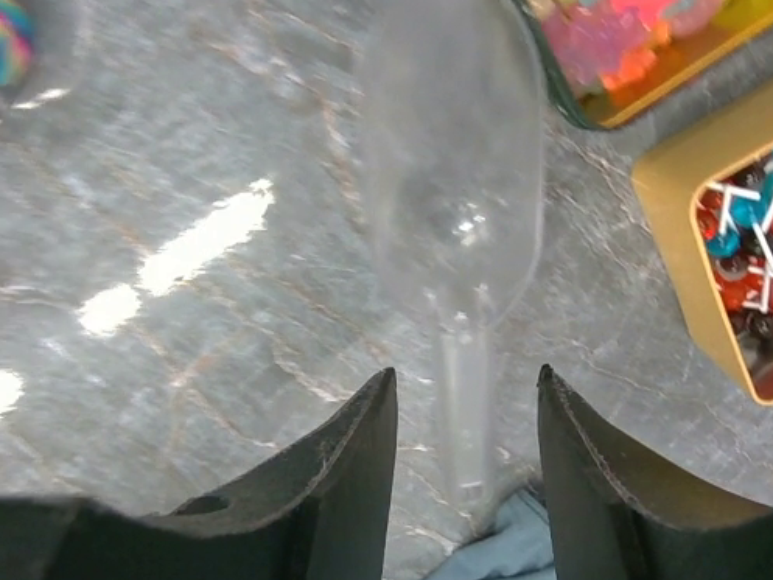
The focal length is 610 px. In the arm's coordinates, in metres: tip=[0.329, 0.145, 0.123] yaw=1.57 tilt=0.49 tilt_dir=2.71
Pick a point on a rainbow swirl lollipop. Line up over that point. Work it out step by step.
Rainbow swirl lollipop: at (6, 28)
Spot straight below the gripper: (410, 246)
Gap right in the image ~ -0.119 m
Gap up in the image ~ 0.082 m
Image right, in the arm's axes = (cos(yaw), sin(yaw)) = (cos(1.57), sin(1.57)) = (0.001, 1.000)
Image up, in the arm's axes = (-sin(yaw), cos(yaw)) = (-1.000, 0.001)
Move = gap right * image right + gap up * image up = -0.119 * (0.001, 1.000) + 0.082 * (-1.000, 0.001) = (-0.082, -0.119) m
Goal = tip + move = (0.329, 0.145) + (-0.082, -0.119) = (0.247, 0.026) m
Length of the move = sqrt((-0.082)**2 + (-0.119)**2) = 0.145 m
Lined up before the move (within 0.02 m)? 0.145 >= 0.02, so no
